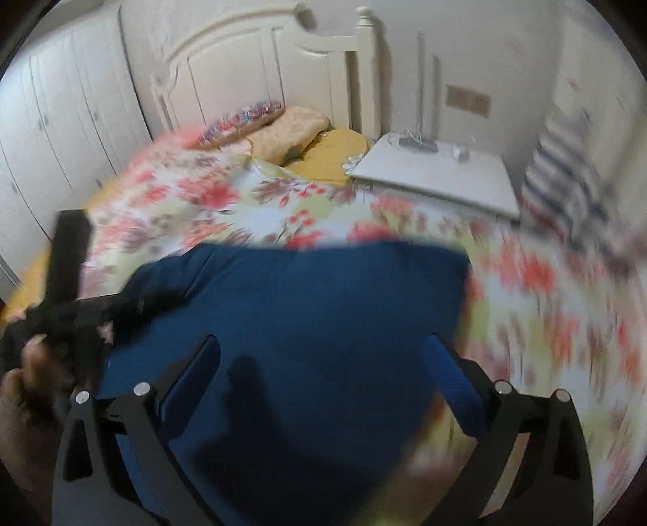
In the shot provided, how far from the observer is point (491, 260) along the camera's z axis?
26.5 centimetres

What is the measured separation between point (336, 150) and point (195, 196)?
1.950 feet

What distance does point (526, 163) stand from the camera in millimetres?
696

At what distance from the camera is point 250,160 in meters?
0.465

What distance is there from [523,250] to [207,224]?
0.485 meters

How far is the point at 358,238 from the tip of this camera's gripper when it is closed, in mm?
203

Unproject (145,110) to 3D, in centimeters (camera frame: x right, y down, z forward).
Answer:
(-146.6, -129.6, 136.1)

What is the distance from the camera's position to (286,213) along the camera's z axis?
36.4 centimetres

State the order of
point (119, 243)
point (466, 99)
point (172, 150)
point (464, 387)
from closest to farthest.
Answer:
1. point (464, 387)
2. point (119, 243)
3. point (172, 150)
4. point (466, 99)

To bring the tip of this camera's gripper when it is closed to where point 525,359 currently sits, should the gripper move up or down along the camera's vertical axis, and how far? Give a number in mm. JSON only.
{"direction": "down", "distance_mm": 57}

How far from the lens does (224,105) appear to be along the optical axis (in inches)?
43.55

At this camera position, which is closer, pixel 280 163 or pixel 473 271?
pixel 473 271

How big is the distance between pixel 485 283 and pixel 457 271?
3.40 inches

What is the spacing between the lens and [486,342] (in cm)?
20.0

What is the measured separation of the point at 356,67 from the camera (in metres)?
0.735

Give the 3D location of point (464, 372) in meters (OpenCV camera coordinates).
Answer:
(0.052, 0.038, 0.076)

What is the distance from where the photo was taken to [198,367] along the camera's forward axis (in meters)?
0.087

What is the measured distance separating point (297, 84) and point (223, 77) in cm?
45.9

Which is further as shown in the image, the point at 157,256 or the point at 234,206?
the point at 234,206

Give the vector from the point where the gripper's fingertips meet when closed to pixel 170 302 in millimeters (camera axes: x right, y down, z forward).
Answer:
(-124, -8, 45)

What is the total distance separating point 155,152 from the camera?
52.5 cm

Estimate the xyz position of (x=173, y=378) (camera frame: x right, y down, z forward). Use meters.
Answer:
(-0.054, 0.040, 0.072)

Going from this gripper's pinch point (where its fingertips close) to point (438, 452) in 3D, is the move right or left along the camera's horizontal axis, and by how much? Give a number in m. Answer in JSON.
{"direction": "right", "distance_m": 0.087}

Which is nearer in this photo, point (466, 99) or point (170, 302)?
point (170, 302)

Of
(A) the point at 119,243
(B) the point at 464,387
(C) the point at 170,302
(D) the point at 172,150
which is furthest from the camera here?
(D) the point at 172,150

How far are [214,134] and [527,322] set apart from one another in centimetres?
104.8

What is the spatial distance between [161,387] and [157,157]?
64.2cm
